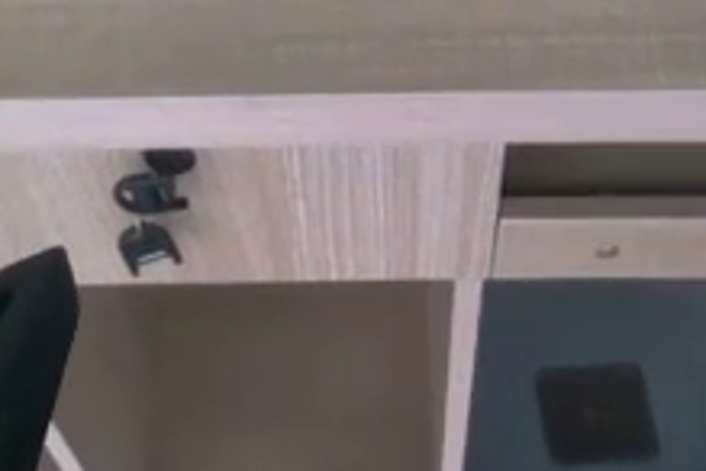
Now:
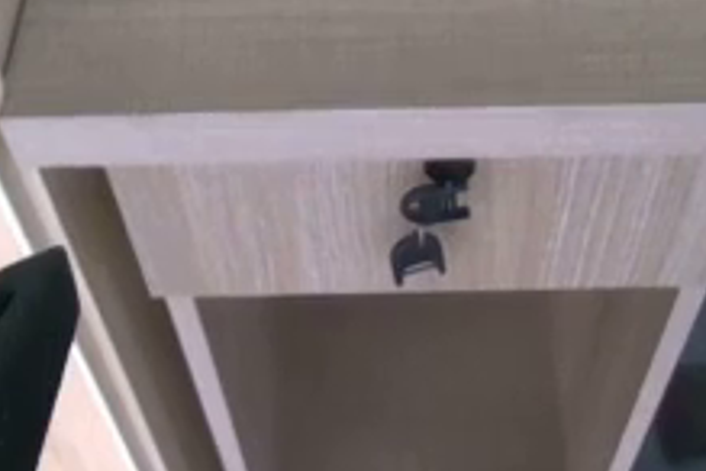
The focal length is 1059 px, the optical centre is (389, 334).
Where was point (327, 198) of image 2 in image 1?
[58, 187]
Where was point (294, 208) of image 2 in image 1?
[29, 197]
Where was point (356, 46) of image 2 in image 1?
[58, 37]
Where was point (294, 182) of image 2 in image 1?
[20, 171]
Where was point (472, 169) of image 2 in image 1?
[192, 159]
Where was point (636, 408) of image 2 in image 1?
[449, 402]
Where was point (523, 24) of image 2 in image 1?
[228, 15]
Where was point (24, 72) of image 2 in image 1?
out of view
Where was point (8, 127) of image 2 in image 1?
out of view
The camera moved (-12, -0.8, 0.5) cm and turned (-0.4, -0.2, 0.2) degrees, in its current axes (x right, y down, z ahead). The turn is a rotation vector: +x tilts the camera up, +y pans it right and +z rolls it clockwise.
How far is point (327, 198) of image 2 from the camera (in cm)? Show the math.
Match in image 1: (58, 187)
Lens distortion: small
With the camera's turn undone = (58, 187) rotated by (0.4, 0.2, -0.2) degrees = (61, 181)
Shift in x = 61 - 327 = -266 px
Pixels from centre = 61 - 389 = -328 px
Depth = (focal length * move right - pixels from centre * move ahead) / shift = (1059 * (-12) - (-328) * 0.5) / (-266) = (-12708 - (-164)) / (-266) = -12544 / (-266) = 47.2 cm
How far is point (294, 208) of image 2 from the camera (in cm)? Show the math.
Match in image 1: (29, 197)
Lens distortion: small
With the camera's turn undone = (29, 197) rotated by (0.4, 0.2, -0.2) degrees = (32, 191)
Shift in x = 32 - 294 = -262 px
Pixels from centre = 32 - 389 = -357 px
Depth = (focal length * move right - pixels from centre * move ahead) / shift = (1059 * (-12) - (-357) * 0.5) / (-262) = (-12708 - (-178.5)) / (-262) = -12529.5 / (-262) = 47.8 cm
